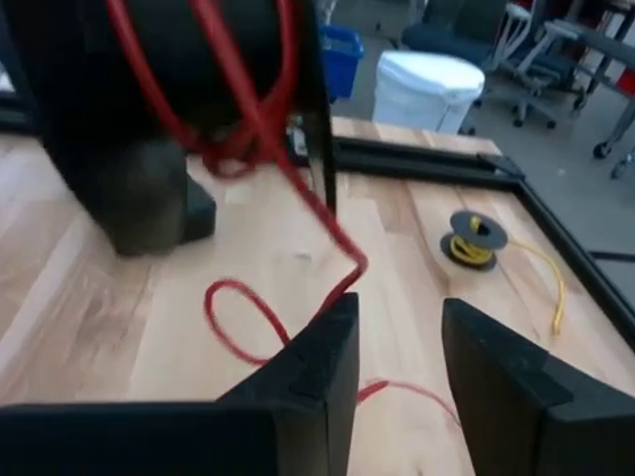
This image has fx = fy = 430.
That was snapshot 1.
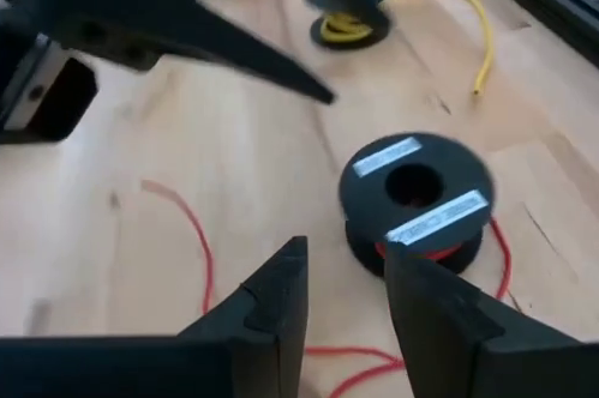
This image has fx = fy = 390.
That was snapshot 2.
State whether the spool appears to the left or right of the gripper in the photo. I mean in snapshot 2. Right.
